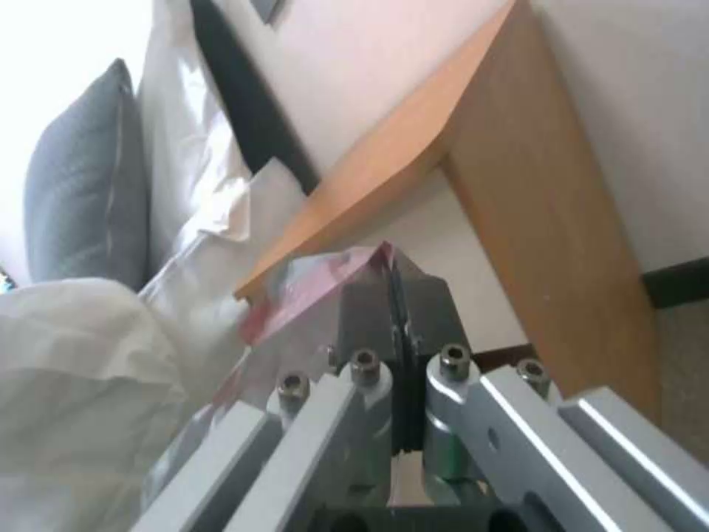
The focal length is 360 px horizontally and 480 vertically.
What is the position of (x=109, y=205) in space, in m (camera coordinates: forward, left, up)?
(0.615, 0.428, 0.076)

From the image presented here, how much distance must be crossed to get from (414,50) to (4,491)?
66.5cm

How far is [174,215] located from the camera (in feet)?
2.289

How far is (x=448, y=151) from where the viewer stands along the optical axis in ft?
0.902

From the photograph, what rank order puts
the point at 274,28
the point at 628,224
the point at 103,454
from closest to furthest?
the point at 103,454 < the point at 628,224 < the point at 274,28

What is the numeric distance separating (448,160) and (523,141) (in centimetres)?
14.1

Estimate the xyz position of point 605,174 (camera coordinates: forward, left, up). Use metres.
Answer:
(0.536, -0.377, 0.102)

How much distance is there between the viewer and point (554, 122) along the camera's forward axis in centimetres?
44.4

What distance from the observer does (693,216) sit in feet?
1.670

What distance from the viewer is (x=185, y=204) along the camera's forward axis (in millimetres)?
692

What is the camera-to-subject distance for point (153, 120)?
0.689 metres

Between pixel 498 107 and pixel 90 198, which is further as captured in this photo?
pixel 90 198

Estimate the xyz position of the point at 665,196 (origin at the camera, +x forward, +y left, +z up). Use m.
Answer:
(0.513, -0.449, 0.074)

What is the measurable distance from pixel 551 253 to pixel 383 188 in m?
0.190

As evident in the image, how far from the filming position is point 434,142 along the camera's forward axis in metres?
0.266

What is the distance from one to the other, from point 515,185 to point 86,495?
1.746 ft

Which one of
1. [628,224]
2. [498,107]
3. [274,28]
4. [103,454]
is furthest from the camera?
[274,28]

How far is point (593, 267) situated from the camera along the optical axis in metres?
0.432

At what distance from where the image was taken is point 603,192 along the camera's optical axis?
52.2cm

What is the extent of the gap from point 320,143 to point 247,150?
0.496ft

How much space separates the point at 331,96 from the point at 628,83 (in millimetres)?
472

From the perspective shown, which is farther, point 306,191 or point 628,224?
point 306,191
